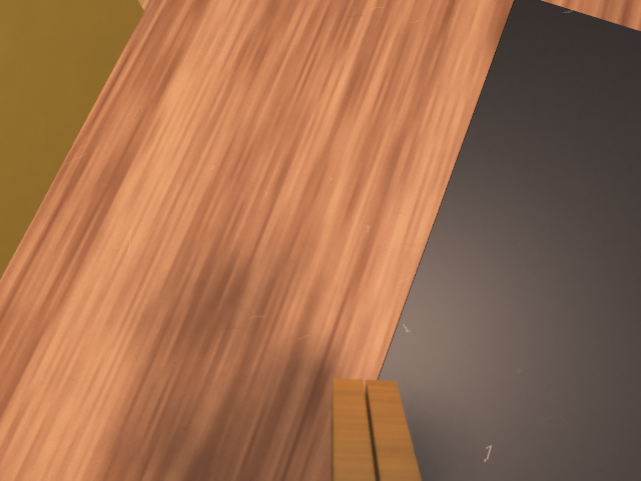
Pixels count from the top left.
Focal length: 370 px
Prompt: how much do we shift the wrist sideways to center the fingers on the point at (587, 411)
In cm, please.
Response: right: 9.0cm

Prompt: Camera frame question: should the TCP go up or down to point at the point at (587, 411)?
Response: down

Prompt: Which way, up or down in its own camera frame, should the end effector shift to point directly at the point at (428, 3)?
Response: up

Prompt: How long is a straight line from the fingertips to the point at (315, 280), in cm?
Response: 6.8cm

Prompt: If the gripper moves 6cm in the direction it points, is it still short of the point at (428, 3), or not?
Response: yes

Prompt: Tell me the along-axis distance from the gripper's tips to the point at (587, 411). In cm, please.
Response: 4.1cm

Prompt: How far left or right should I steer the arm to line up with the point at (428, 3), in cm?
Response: right: 3.9cm

